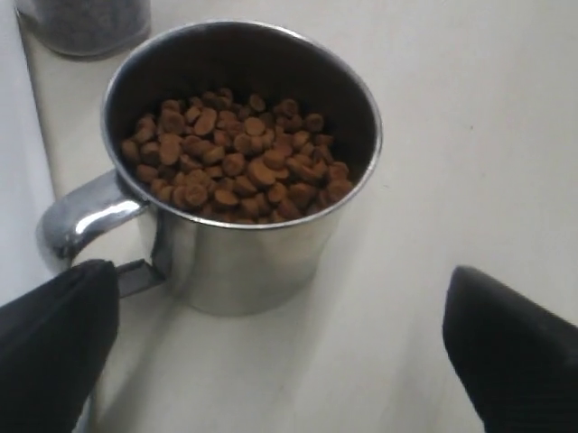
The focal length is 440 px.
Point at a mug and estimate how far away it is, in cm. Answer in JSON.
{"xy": [226, 268], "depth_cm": 13.6}
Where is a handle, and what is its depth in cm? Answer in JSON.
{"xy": [101, 205], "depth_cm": 11.8}
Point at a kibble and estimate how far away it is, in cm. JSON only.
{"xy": [219, 158], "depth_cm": 14.3}
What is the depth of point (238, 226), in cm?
11.1
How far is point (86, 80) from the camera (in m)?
0.234
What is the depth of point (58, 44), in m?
0.231
